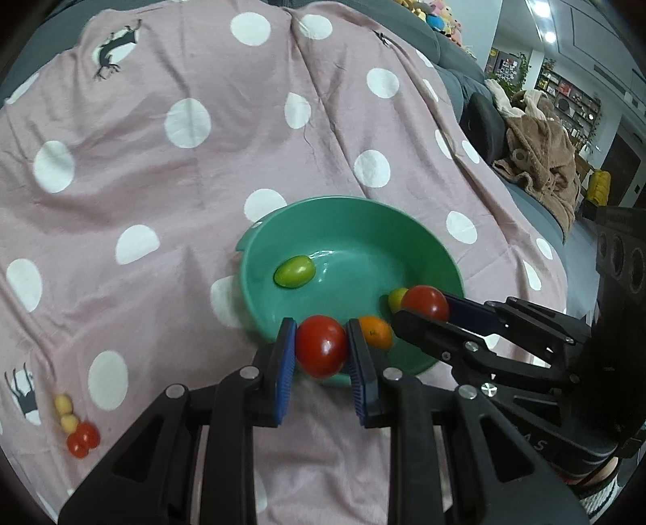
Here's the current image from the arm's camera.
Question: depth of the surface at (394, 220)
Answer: ~27.9 cm

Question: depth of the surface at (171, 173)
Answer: ~27.6 cm

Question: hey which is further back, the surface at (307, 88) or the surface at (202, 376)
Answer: the surface at (307, 88)

